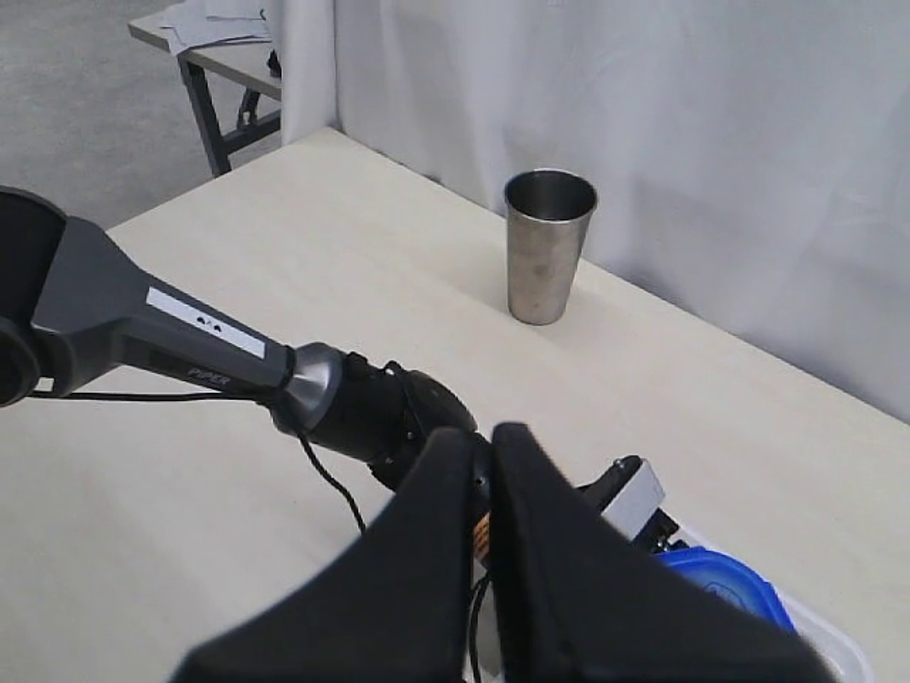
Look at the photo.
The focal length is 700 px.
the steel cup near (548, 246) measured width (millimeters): 73
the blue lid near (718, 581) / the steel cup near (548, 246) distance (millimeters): 361
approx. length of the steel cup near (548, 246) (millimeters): 158
